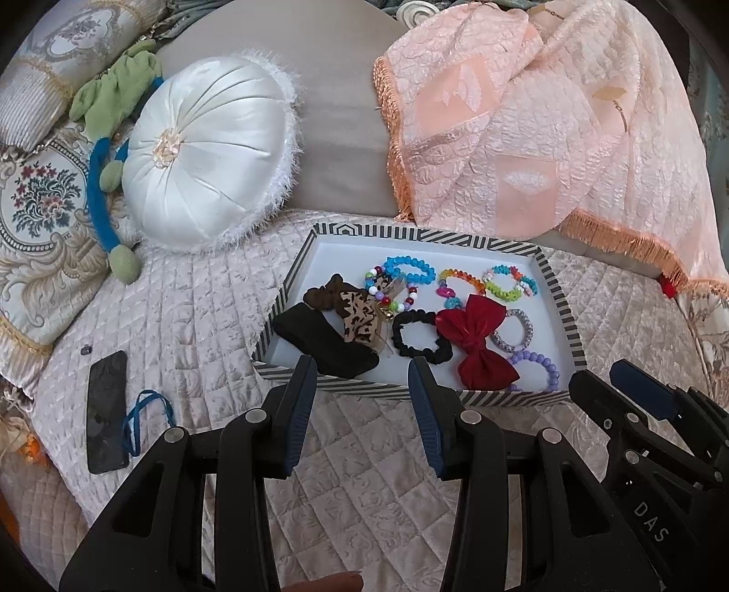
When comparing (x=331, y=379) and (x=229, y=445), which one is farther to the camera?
(x=331, y=379)

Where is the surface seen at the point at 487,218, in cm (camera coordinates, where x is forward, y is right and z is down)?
(40.6, 20.3, -12.8)

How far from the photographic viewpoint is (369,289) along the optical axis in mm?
303

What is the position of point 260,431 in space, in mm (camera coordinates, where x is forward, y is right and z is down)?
(71, -29, 38)

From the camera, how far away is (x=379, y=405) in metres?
0.239

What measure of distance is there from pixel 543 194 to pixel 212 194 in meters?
0.494

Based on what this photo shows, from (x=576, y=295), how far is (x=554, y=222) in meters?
0.122

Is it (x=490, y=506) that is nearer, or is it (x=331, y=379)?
(x=490, y=506)

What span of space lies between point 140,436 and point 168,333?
139mm

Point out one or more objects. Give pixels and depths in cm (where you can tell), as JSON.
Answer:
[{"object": "blue hair band", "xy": [148, 421]}, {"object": "black scrunchie", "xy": [422, 337], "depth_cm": 28.7}, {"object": "blue bead bracelet", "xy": [409, 270]}, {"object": "phone", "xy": [107, 412]}, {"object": "striped tray", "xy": [558, 305], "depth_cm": 28.2}]

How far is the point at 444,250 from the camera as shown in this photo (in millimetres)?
378

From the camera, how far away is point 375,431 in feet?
0.727

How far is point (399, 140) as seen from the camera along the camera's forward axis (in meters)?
0.361

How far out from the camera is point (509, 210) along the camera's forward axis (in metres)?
0.382

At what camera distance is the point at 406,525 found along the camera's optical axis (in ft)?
0.527

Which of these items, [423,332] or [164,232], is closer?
[423,332]

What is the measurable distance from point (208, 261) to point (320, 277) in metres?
0.196

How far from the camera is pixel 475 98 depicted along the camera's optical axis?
0.307 meters
